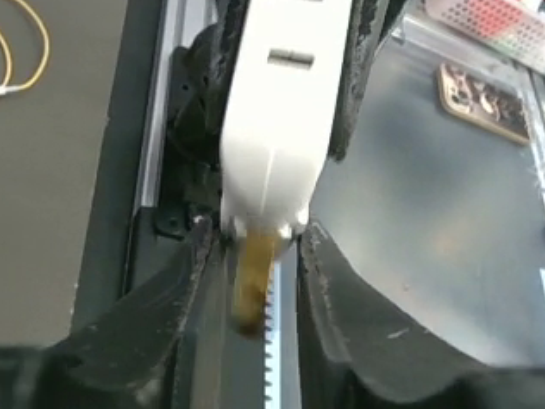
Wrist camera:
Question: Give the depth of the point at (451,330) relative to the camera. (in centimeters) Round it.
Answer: About 66 cm

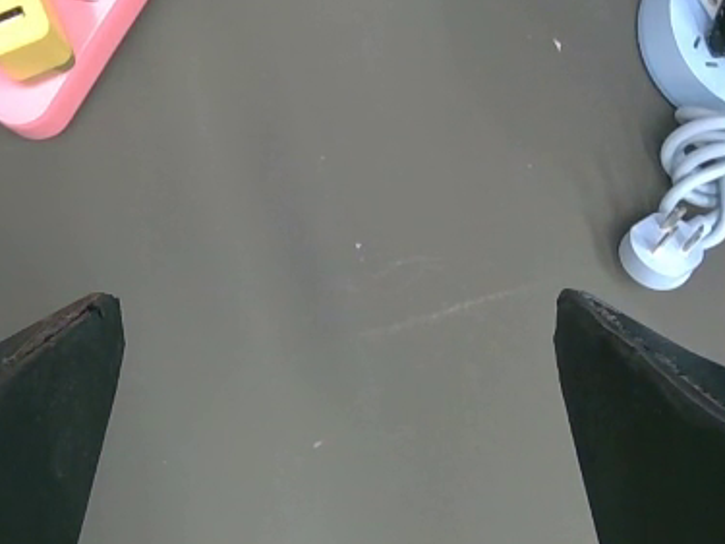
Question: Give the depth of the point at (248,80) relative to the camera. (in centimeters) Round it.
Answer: About 35 cm

